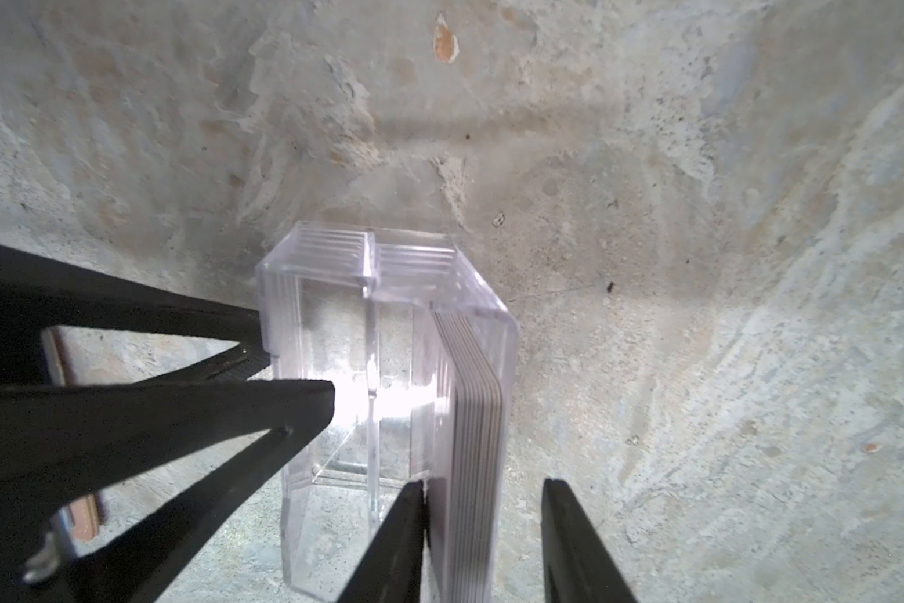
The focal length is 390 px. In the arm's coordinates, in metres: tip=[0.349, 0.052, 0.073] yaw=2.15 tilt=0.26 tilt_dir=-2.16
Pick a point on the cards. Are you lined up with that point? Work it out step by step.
Cards: at (468, 437)
Spot straight below the gripper: (478, 507)
Offset right in the picture ≈ -0.001 m
Offset up in the picture ≈ 0.028 m
Picture right, in the arm's axes = (cos(yaw), sin(yaw)) = (cos(2.15), sin(2.15)) = (-0.547, 0.837)
Picture up, in the arm's axes = (-sin(yaw), cos(yaw)) = (-0.837, -0.547)
Move = offset right × picture right + offset up × picture up = -0.001 × (-0.547, 0.837) + 0.028 × (-0.837, -0.547) = (-0.023, -0.016) m
Target = tip + move = (0.349, 0.052) + (-0.023, -0.016) = (0.326, 0.036) m
Distance to move = √((-0.023)² + (-0.016)²) = 0.028 m
Lined up (within 0.02 m)? 0.028 ≥ 0.02, so no
